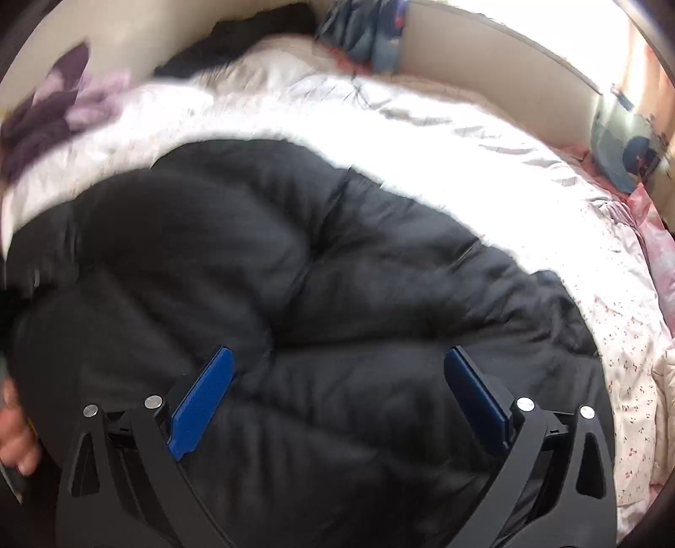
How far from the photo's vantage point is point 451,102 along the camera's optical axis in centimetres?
63.7

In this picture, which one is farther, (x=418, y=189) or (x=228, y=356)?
(x=418, y=189)

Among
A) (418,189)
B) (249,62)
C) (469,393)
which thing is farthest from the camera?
(249,62)

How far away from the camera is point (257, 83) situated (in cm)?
61.8

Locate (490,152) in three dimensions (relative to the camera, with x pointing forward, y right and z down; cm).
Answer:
(52.4, 39.9, -31.7)

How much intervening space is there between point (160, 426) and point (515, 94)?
4.432ft

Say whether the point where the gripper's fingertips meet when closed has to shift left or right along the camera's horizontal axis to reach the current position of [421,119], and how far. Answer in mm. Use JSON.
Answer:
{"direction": "right", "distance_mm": 235}

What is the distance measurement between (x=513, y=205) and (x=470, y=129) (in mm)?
370

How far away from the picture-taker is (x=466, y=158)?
0.467 m

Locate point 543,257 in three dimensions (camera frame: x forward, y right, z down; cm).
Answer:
(30.5, 32.1, -2.9)

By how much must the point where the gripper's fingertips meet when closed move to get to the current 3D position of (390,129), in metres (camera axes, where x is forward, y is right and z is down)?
(0.378, 0.124, -0.368)

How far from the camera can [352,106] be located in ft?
1.952

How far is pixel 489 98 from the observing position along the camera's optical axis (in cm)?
78.3

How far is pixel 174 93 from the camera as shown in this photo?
0.466 meters

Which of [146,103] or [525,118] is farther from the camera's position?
[525,118]

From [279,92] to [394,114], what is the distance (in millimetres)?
348

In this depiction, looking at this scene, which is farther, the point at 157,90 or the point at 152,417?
the point at 157,90

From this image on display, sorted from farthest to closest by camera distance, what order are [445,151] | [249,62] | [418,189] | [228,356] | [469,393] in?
[249,62] > [445,151] > [418,189] > [228,356] > [469,393]

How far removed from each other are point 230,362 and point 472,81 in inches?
49.62

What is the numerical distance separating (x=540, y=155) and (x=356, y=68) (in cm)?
76.6

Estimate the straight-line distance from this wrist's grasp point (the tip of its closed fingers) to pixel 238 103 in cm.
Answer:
65.6

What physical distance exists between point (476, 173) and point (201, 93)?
29.42 inches

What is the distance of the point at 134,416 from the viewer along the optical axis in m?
0.047

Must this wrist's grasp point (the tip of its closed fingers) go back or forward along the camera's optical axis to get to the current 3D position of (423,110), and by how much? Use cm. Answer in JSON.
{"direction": "forward", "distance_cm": 47.8}

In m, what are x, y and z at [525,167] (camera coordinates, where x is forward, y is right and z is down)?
(0.511, 0.506, -0.290)

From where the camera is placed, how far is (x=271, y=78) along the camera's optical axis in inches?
25.21

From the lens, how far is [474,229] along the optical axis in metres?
0.319
